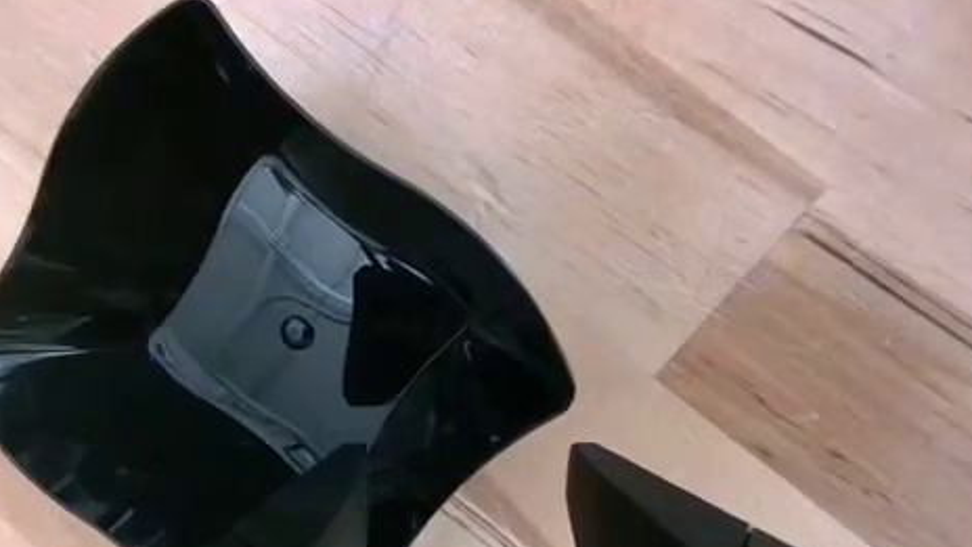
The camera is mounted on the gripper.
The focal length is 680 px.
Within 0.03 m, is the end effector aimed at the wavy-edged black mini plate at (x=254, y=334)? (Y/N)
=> N
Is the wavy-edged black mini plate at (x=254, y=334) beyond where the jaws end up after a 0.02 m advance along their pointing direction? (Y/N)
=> Y
